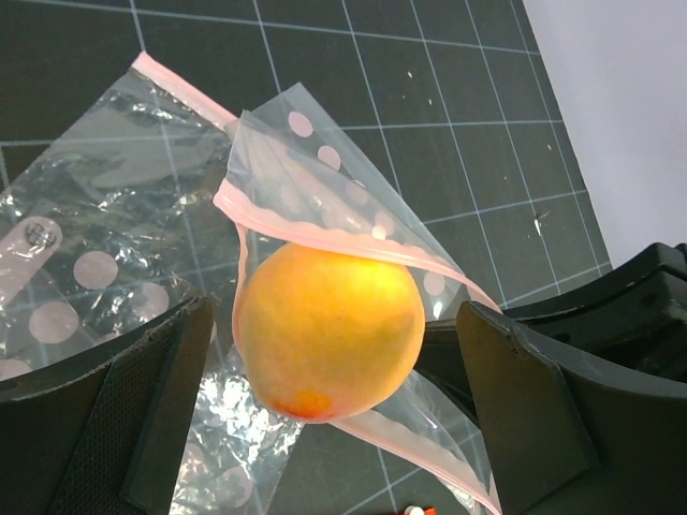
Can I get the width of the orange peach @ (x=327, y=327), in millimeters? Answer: approximately 77 millimeters
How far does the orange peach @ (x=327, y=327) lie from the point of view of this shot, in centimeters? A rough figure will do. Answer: approximately 15 centimeters
